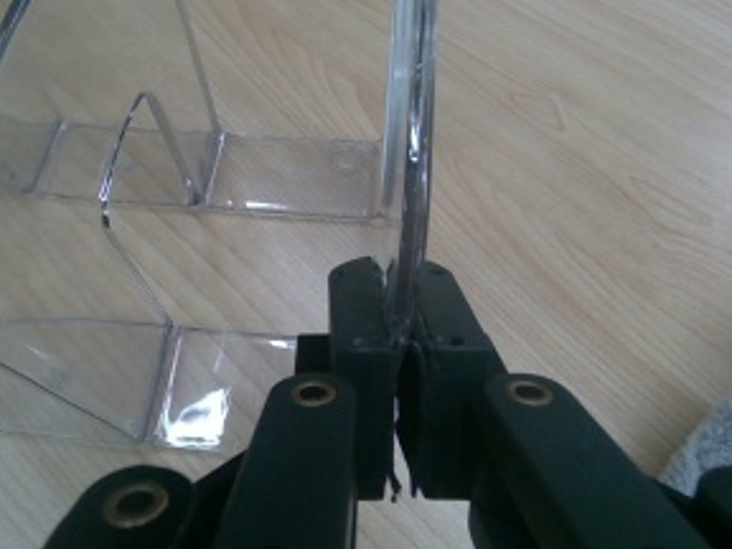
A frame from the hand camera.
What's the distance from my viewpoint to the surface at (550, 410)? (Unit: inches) 2.7 inches
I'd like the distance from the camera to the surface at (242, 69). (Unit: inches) 10.8 inches
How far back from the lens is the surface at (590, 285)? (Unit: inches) 8.9 inches
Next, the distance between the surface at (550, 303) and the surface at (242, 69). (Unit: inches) 7.3 inches
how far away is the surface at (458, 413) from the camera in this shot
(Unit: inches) 3.1 inches
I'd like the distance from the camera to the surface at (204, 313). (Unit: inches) 8.5 inches
